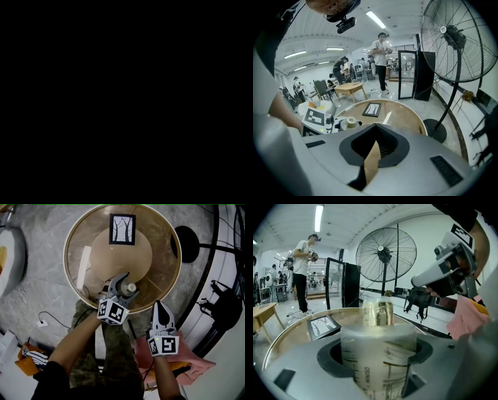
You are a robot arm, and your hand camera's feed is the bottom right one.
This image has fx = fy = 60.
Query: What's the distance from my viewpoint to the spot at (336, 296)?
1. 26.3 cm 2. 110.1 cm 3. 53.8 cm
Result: 2
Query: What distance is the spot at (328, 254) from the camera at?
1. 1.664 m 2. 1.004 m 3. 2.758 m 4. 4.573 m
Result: 4
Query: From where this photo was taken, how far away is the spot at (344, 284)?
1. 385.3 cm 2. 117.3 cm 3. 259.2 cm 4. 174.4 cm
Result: 2
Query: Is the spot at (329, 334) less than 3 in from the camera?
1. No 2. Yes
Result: 1
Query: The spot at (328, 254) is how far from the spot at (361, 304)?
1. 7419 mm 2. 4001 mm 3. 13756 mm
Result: 1
